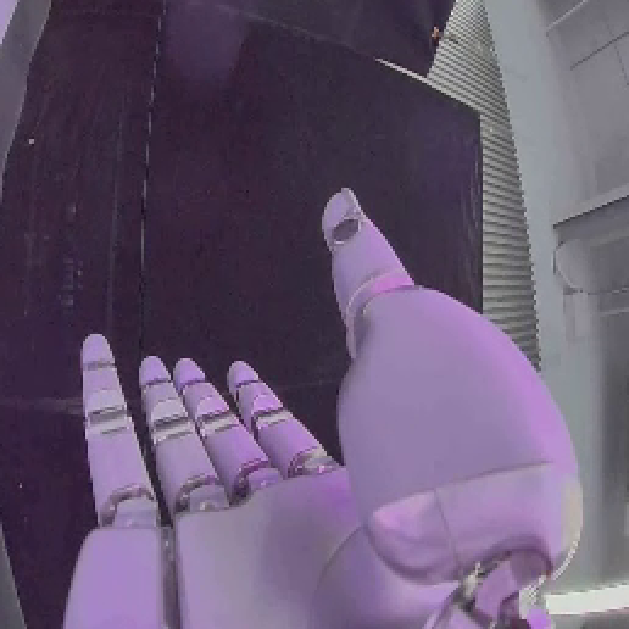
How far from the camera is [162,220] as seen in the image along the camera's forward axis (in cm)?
72.1

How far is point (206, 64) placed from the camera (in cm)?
72.4

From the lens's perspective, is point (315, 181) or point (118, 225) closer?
point (118, 225)

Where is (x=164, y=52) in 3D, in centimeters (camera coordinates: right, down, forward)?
(-39.0, -51.5, 67.4)

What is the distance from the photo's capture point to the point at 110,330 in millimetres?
684

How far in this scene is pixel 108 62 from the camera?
2.003 ft

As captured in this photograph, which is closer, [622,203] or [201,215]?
[201,215]

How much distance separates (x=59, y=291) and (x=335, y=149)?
0.78 meters

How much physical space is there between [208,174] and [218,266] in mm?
185

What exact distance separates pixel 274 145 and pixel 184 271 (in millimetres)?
354

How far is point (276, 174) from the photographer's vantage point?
832 millimetres

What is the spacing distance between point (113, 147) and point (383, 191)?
2.518 feet

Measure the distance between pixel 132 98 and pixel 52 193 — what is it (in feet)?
0.85

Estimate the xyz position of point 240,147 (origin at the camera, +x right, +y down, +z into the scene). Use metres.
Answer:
(-0.195, -0.338, 0.786)

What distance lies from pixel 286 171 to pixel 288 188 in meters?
0.04

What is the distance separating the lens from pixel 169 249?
73.2 cm

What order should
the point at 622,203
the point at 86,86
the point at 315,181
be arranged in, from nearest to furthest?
the point at 86,86 < the point at 315,181 < the point at 622,203

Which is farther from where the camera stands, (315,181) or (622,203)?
(622,203)

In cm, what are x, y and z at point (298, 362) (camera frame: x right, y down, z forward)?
(-4.2, 10.2, 87.5)

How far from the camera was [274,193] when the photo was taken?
83.3cm

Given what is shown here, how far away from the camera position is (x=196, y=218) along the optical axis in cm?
75.5

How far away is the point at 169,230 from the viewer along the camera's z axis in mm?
730

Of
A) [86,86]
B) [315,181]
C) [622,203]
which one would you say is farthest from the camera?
[622,203]
